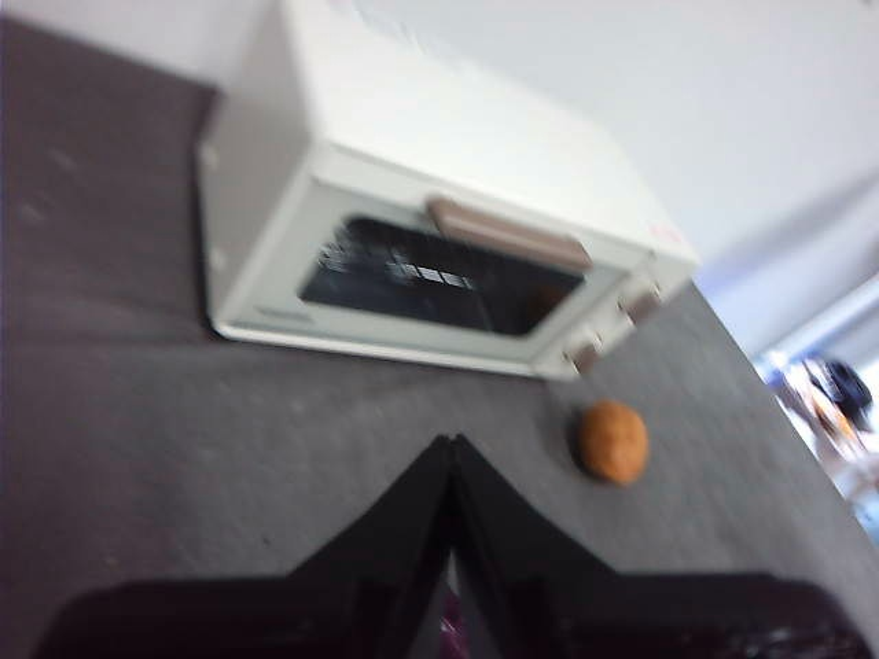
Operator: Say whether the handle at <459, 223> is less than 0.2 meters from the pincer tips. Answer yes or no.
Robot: no
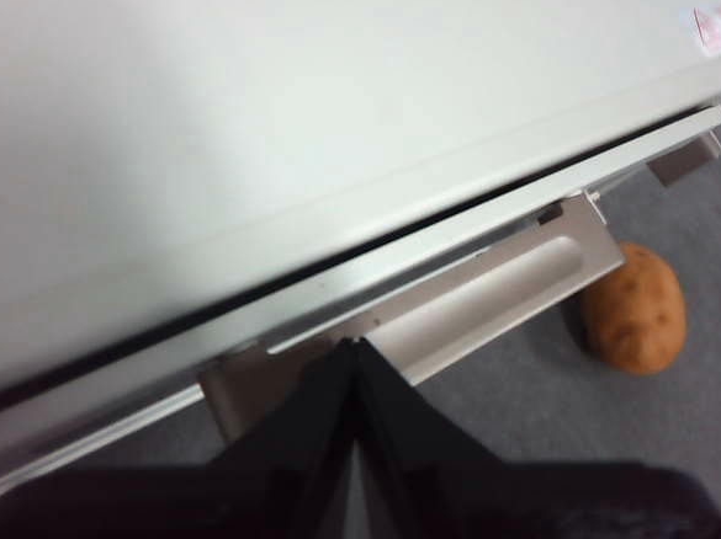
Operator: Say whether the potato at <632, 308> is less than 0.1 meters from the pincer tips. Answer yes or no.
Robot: no
